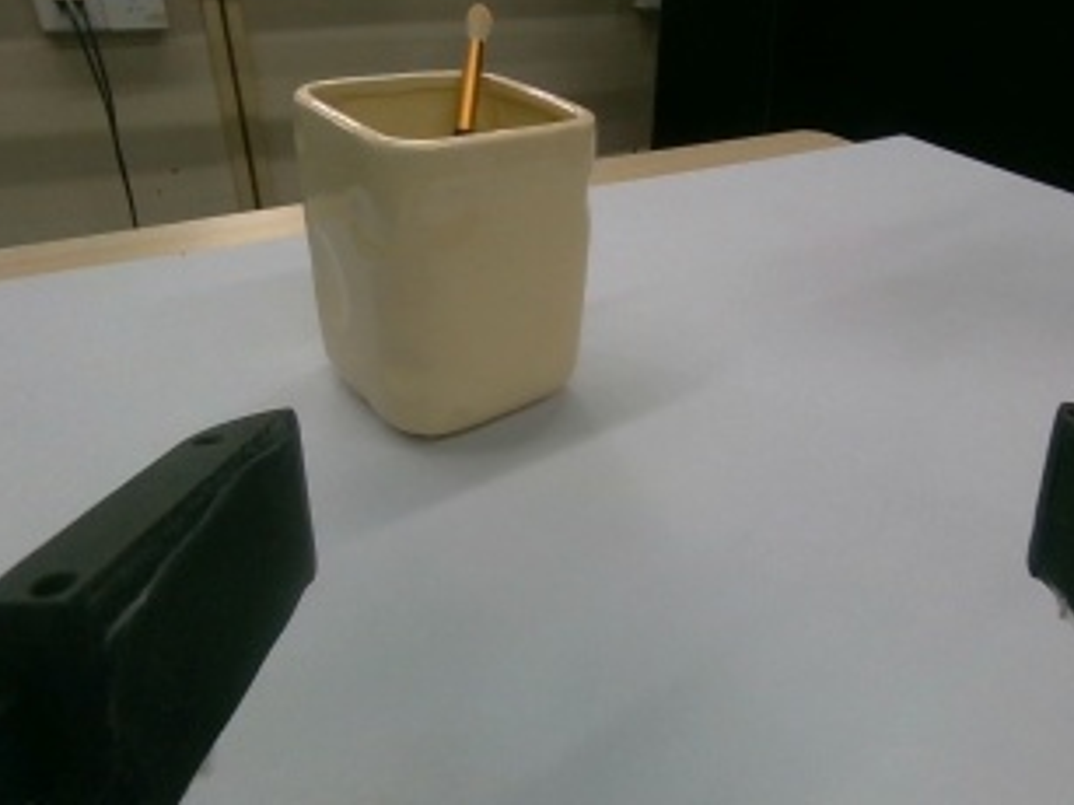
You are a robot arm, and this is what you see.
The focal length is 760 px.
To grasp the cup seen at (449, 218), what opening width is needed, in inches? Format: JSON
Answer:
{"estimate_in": 3.8}
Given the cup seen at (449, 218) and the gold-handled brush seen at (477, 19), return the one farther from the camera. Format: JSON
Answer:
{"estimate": "gold-handled brush"}
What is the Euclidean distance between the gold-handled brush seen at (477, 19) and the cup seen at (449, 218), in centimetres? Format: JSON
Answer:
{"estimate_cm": 10.7}
